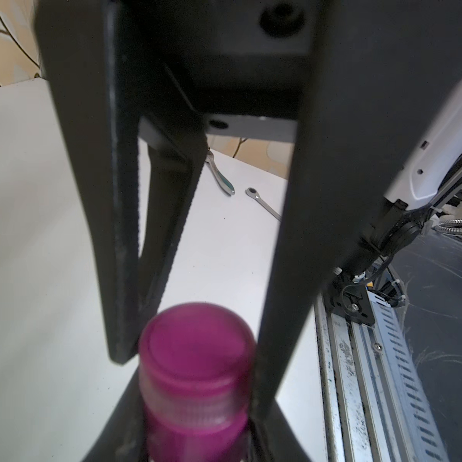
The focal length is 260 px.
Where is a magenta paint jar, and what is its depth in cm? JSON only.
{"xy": [195, 324], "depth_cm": 7.8}
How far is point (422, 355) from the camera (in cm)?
34.6
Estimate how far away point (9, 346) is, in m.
0.227
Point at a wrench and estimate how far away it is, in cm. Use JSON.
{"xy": [251, 191], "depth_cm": 52.2}
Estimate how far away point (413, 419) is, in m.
0.281
